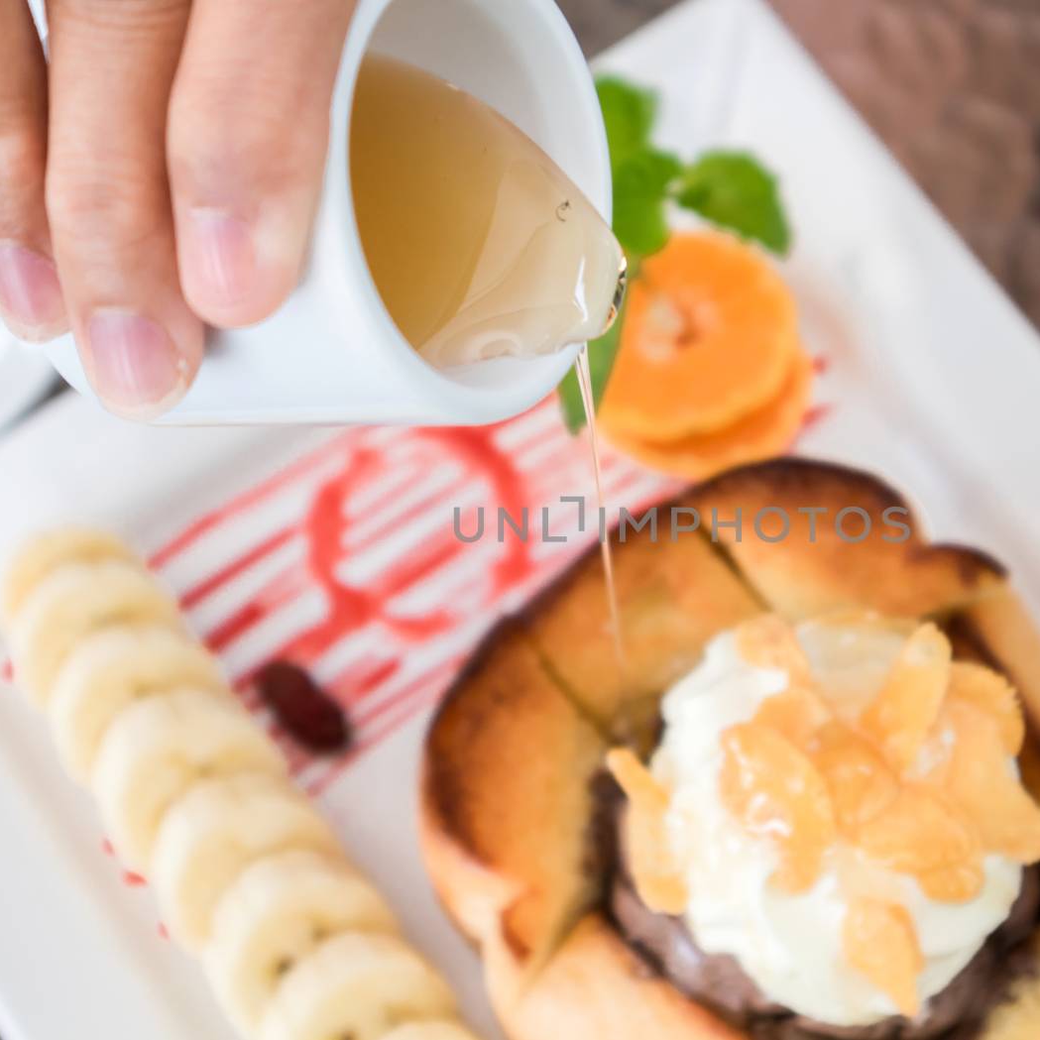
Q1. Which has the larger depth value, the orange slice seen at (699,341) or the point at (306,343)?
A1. The orange slice seen at (699,341).

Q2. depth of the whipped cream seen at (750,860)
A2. ~322 mm.

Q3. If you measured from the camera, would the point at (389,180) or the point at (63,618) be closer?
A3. The point at (389,180).

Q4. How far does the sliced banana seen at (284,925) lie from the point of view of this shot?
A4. ~341 mm.

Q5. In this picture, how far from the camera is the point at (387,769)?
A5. ~374 mm.

